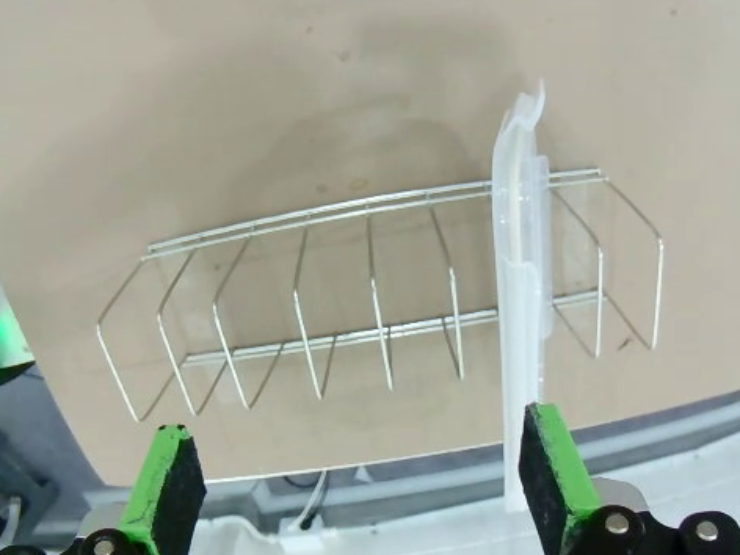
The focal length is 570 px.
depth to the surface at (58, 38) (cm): 31
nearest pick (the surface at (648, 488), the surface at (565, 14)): surface at (565, 14)
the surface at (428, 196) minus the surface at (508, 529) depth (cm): -111
